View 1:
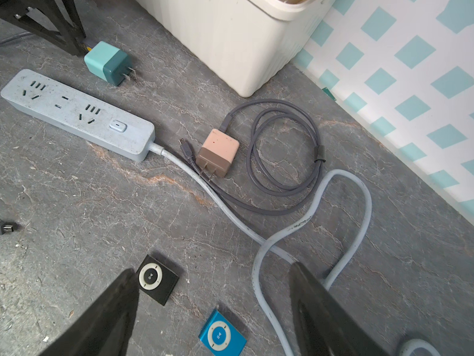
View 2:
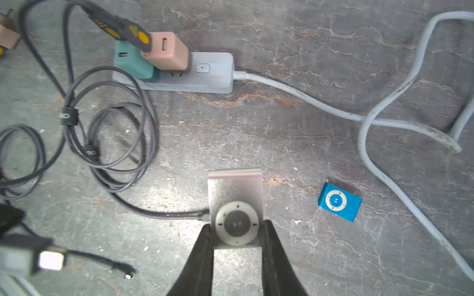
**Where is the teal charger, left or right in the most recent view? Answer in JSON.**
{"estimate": "left"}

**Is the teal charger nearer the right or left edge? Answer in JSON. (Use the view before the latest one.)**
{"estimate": "left"}

